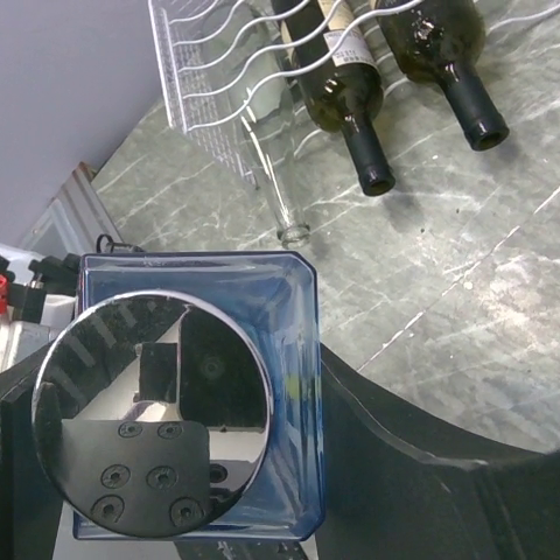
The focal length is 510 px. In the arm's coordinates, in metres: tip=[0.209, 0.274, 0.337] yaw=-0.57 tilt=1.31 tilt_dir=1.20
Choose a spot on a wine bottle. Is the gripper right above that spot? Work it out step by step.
Wine bottle: at (435, 34)
Where the gripper would land: (458, 426)
Gap right in the image ≈ 0.049 m (measured parallel to the ground, though from here the point appears left of the landing spot)
Gap up in the image ≈ 0.318 m
Image right, in the arm's axes = (cos(yaw), sin(yaw)) = (cos(-0.57), sin(-0.57)) = (0.842, -0.540)
Image up, in the arm's axes = (-sin(yaw), cos(yaw)) = (0.540, 0.842)
Move = gap right × image right + gap up × image up = 0.049 × (0.842, -0.540) + 0.318 × (0.540, 0.842) = (0.213, 0.241) m
Goal = tip + move = (0.209, 0.274) + (0.213, 0.241) = (0.422, 0.515) m
Length of the move = √(0.213² + 0.241²) = 0.322 m
Lined up (within 0.02 m)? 0.322 ≥ 0.02, so no
